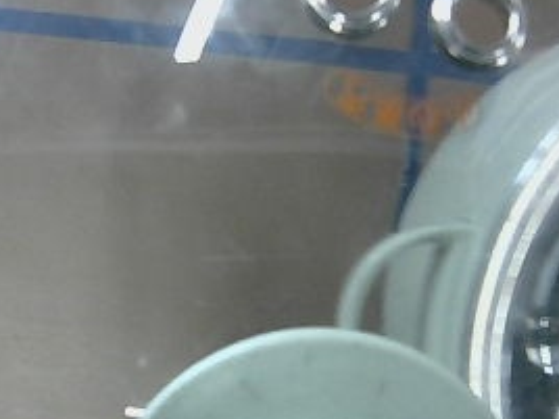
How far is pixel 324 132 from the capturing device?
1.394 feet

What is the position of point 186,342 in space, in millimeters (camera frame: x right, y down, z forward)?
(-42, 61, 439)

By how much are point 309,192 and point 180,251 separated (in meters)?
0.063

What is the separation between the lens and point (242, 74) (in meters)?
0.410

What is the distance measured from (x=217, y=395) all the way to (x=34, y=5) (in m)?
0.269

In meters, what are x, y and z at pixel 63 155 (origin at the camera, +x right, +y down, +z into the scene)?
(-0.090, -0.023, 0.409)

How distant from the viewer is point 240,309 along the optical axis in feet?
1.432

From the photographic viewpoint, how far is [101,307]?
1.435ft

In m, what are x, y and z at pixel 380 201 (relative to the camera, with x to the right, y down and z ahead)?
(0.045, -0.003, 0.440)

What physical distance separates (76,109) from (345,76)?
0.373 ft

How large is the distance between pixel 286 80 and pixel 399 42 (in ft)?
0.160

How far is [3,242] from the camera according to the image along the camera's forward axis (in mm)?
427

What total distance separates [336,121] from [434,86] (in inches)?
1.72

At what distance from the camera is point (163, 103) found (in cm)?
40.5

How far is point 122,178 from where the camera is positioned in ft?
1.373

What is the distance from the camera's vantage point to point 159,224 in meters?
0.428

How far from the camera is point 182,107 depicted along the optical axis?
40.6 cm
